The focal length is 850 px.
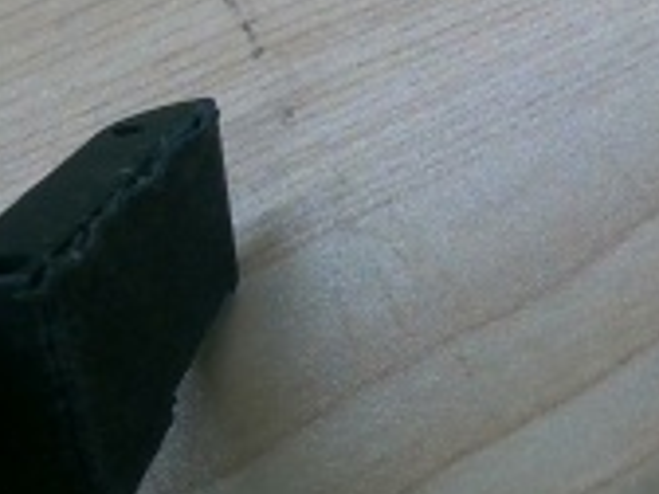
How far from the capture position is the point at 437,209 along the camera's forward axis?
0.104 m

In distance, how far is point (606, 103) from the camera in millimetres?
105

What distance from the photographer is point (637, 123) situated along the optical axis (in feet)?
0.340

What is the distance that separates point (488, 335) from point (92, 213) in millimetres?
46

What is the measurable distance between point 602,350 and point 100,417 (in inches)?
2.10

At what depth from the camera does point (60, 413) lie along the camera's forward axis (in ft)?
0.233

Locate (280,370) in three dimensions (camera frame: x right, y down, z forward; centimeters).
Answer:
(-0.5, 1.4, 10.1)

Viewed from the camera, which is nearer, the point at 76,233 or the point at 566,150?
the point at 76,233

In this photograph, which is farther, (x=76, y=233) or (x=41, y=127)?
(x=41, y=127)

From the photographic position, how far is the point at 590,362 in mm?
95

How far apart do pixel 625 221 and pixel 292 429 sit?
4.6 centimetres

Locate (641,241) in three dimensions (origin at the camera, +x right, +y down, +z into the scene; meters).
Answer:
(0.038, -0.001, 0.099)

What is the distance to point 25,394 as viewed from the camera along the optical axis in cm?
7.0

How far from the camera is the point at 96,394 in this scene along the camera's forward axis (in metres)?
0.073

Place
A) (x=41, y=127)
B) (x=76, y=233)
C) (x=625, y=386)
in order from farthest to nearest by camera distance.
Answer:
(x=41, y=127) → (x=625, y=386) → (x=76, y=233)

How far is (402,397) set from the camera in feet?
0.320

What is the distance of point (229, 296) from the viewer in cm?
10.5

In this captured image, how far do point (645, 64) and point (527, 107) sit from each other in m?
0.017

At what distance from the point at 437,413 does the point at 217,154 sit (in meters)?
0.037

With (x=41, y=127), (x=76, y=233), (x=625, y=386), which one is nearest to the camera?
(x=76, y=233)

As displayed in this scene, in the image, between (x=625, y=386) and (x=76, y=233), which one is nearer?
(x=76, y=233)

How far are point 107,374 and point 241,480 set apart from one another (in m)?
0.029

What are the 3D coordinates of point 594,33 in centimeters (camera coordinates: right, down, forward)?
(3.6, -2.9, 10.9)
